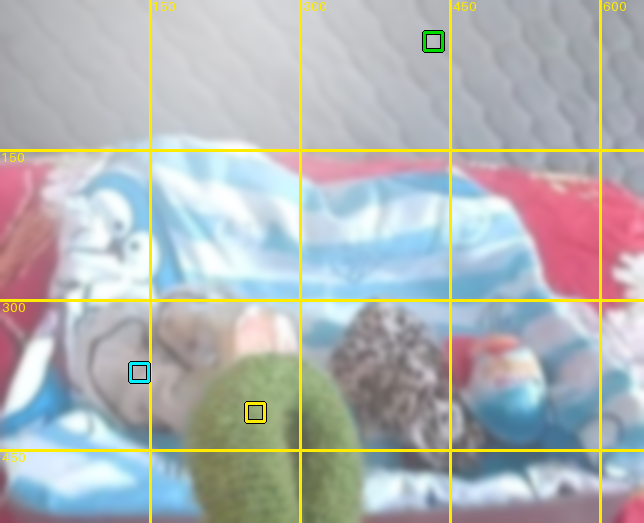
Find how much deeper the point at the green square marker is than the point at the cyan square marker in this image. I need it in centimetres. 34.9 centimetres
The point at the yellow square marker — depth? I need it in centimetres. 10.8 centimetres
